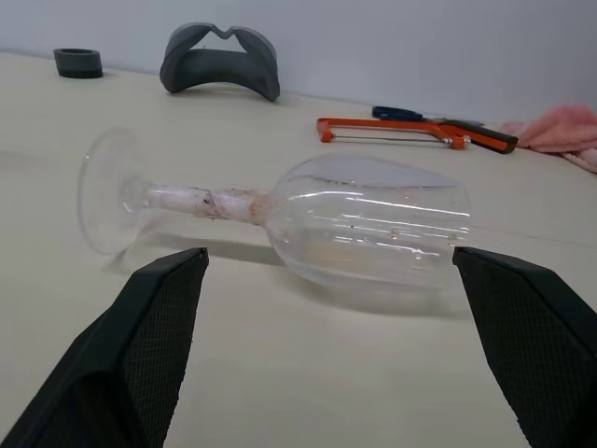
How far does the camera sit from the spot at (495,135)?
1. 18.5 in
2. 38.7 in
-> 1. 18.5 in
What's the camera depth reading for the spot at (570,368)?
1. 2.4 in
2. 1.2 in
-> 1. 2.4 in
Which is farther out, the spot at (482,327) or the spot at (262,301)?
1. the spot at (262,301)
2. the spot at (482,327)
-> 1. the spot at (262,301)
Which is closer: the spot at (575,336), the spot at (294,322)?
1. the spot at (294,322)
2. the spot at (575,336)
-> 2. the spot at (575,336)
Estimate depth: the spot at (138,311).
1. 2.5 in
2. 1.7 in
-> 1. 2.5 in
What's the spatial distance between the spot at (575,336) and the spot at (495,135)?
1. 19.1 in
2. 2.2 in
3. 9.3 in
4. 4.5 in
-> 1. 19.1 in
